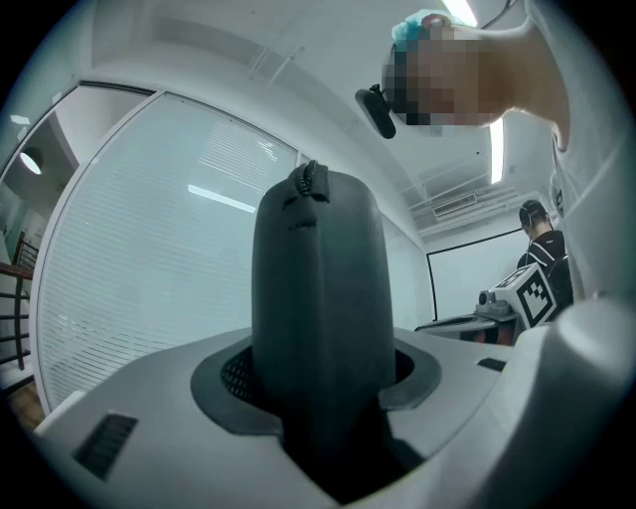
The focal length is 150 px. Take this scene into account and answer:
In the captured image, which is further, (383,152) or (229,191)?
(383,152)

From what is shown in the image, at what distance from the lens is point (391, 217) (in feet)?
6.676

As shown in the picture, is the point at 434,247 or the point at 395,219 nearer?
the point at 395,219

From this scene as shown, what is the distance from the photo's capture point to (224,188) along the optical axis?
63.4cm

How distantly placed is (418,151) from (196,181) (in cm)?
285.3

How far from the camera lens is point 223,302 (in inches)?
21.03

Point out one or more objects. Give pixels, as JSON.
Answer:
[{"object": "case", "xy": [318, 298]}]

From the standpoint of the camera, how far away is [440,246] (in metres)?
2.896

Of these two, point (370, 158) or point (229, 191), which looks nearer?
point (229, 191)

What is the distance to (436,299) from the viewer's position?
104.8cm

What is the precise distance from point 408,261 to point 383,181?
1390 mm

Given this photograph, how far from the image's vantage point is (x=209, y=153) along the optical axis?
1.981 feet

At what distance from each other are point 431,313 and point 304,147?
11.716 feet

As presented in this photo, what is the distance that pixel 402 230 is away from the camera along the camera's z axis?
2294 mm

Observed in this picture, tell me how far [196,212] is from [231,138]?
0.542 meters

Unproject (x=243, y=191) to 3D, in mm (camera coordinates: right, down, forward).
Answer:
(-380, -319, 702)

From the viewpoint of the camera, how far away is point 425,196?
9.008ft

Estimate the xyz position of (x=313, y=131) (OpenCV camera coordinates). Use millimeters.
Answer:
(-40, -1238, 1290)
